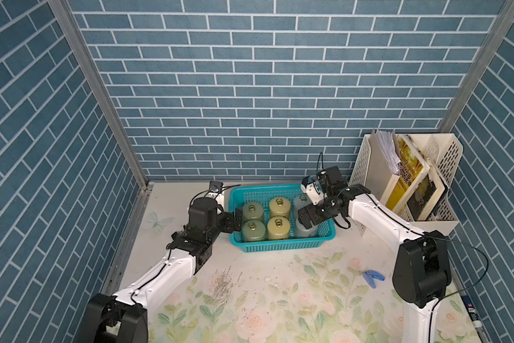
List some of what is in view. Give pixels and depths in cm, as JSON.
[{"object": "dark cover book", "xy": [430, 188], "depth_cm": 95.4}]
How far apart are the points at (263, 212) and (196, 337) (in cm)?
45.5
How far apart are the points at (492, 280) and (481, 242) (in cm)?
11.7
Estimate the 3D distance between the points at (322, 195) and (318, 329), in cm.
39.8
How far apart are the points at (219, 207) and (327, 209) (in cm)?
31.2
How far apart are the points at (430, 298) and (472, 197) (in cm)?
54.4
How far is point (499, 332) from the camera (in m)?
0.83
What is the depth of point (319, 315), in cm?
87.5
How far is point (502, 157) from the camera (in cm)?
81.3
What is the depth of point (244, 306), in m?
0.89
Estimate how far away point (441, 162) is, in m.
1.09
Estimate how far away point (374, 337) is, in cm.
83.5
